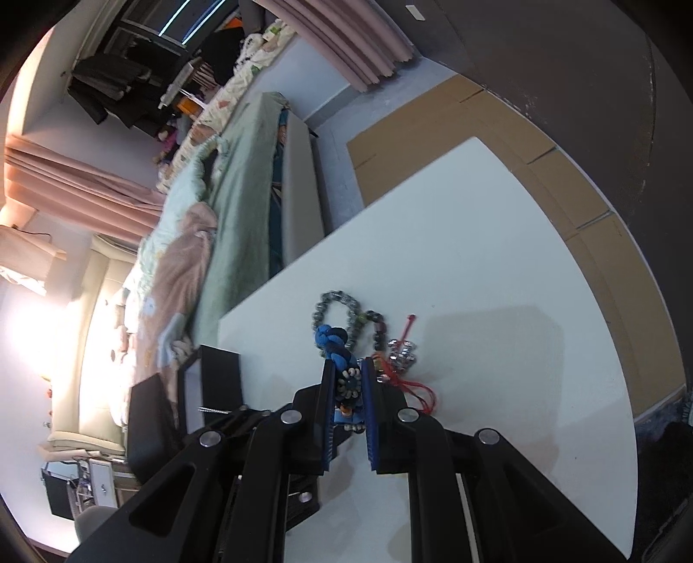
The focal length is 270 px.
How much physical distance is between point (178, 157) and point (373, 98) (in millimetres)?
1364

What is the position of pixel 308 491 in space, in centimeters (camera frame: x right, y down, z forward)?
(-2.4, 12.6, 13.8)

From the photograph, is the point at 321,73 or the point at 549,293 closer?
the point at 549,293

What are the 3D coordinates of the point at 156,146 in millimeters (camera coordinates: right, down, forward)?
(-1800, -1434, 1740)

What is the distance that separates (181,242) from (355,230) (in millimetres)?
541

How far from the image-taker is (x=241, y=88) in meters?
1.113

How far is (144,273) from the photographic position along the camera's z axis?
3.439 ft

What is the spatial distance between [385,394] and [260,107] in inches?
51.89

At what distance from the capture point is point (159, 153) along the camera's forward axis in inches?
68.77

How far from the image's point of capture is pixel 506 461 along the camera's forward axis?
5.0cm

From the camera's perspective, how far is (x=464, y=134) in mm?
728

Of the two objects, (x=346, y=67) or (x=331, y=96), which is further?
(x=331, y=96)

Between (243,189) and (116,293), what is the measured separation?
1355 millimetres

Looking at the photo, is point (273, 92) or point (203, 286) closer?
point (203, 286)

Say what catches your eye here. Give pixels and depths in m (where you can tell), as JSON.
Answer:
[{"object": "braid", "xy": [340, 351]}, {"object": "black box", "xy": [217, 381], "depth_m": 0.288}]

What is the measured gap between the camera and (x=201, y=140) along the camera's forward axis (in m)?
1.337

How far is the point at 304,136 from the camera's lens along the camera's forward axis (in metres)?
1.190

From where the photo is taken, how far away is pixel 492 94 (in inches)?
26.44
